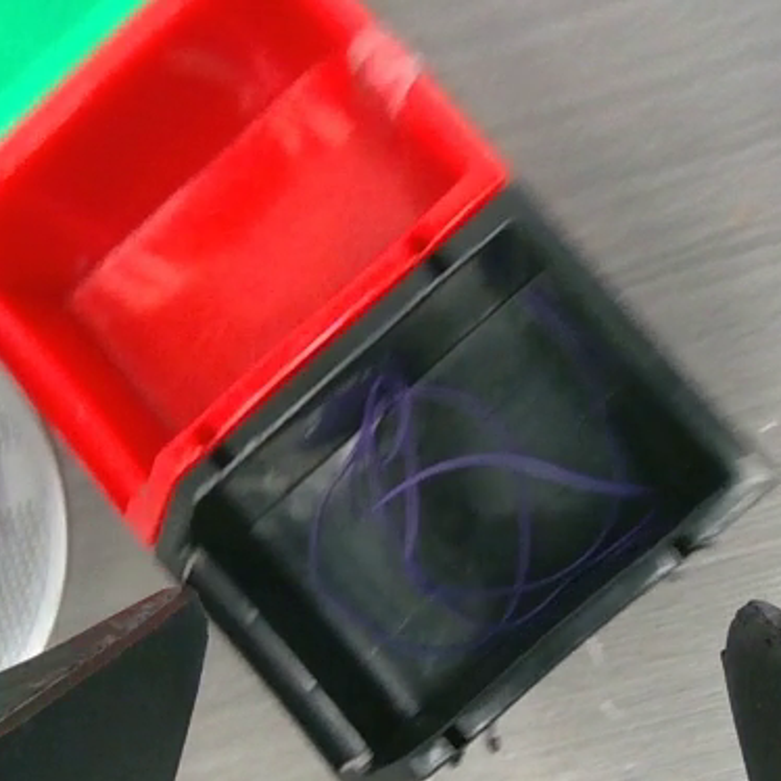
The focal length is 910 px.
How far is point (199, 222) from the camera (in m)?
0.359
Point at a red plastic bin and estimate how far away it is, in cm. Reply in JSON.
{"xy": [245, 168], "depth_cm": 35.7}
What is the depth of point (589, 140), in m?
0.347
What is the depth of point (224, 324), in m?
0.358
